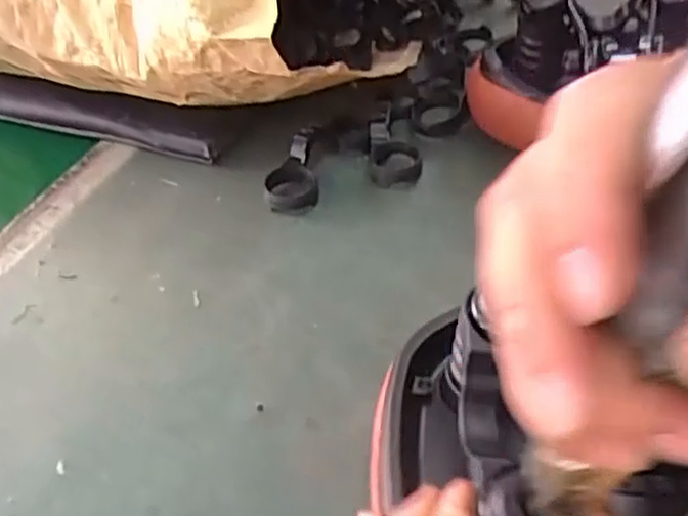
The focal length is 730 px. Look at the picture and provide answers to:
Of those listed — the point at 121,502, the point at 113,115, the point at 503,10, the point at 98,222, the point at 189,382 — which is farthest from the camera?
the point at 503,10

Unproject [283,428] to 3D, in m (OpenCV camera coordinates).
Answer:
(-0.034, 0.095, 0.407)

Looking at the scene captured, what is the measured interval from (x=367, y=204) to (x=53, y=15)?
10.16 inches

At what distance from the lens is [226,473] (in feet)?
1.26

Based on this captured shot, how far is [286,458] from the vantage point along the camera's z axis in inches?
15.49

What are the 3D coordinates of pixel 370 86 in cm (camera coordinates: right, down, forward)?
(2.1, -13.7, 58.4)

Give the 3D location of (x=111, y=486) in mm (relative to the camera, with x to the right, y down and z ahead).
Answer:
(-123, 121, 386)

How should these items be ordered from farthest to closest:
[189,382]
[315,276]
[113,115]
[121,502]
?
[113,115] → [315,276] → [189,382] → [121,502]

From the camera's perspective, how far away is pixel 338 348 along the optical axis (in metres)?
0.45

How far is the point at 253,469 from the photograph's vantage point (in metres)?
0.39

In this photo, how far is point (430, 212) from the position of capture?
0.54 m

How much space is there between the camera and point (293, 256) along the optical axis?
1.662ft

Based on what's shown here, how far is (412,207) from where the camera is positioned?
0.55 m

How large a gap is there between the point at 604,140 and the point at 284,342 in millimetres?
321

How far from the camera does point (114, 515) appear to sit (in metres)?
0.38

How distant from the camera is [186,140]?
0.60 meters

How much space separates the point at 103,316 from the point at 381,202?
0.21 metres

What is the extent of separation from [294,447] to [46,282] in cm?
22.1

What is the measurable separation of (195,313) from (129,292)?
5.2 centimetres

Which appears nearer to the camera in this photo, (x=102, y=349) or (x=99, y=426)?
(x=99, y=426)

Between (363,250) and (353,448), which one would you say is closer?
(353,448)

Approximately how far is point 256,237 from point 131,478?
0.648ft

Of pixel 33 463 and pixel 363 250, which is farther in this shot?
pixel 363 250
